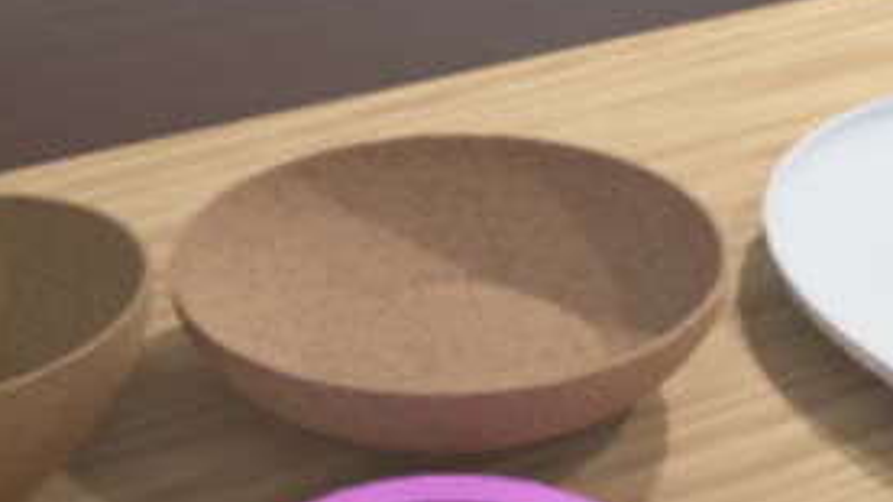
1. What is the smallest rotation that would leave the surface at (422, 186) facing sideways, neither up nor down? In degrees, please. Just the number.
32
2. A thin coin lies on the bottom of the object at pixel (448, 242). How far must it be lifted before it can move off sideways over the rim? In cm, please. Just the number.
3.2
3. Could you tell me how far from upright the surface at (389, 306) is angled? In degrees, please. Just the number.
89
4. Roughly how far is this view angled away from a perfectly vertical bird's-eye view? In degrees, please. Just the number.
62
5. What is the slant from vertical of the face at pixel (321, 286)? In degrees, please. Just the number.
59
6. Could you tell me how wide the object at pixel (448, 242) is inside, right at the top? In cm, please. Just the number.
13.0
